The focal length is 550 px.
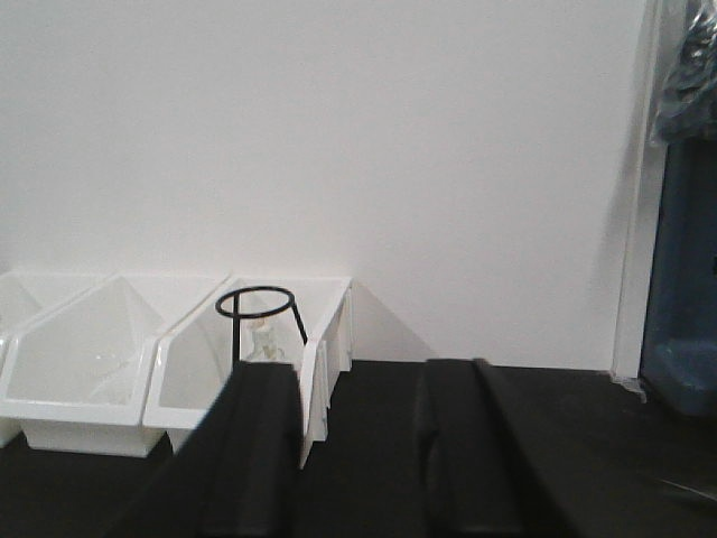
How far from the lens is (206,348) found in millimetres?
607

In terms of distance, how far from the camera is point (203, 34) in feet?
2.035

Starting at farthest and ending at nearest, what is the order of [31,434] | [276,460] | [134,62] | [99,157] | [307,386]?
[99,157], [134,62], [31,434], [307,386], [276,460]

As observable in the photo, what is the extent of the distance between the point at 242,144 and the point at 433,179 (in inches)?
8.87

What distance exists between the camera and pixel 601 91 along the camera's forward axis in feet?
1.887

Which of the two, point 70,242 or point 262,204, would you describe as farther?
point 70,242

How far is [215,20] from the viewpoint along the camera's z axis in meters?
0.614

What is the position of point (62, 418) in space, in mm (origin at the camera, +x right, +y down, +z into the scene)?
(-270, 154, 511)

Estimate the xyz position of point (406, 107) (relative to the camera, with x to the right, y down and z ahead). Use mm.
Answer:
(53, -157, 610)

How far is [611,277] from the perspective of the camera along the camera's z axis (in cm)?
62.8

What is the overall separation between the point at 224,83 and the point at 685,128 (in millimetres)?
467

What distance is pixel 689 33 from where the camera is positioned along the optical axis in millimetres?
484

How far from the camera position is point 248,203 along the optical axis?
671 mm

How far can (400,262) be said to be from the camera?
66.3 centimetres

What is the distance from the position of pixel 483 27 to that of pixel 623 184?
0.223m

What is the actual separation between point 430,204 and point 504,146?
10.2 cm

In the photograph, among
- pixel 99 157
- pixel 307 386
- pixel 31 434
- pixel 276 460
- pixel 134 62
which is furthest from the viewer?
pixel 99 157

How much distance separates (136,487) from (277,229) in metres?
0.311

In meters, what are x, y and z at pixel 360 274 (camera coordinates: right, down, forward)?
(0.002, 0.029, 0.675)

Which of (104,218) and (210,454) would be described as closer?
(210,454)

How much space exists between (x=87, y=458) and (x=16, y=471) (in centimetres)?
6.4

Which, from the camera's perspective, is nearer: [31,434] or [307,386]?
[307,386]

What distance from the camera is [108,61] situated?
2.119 feet
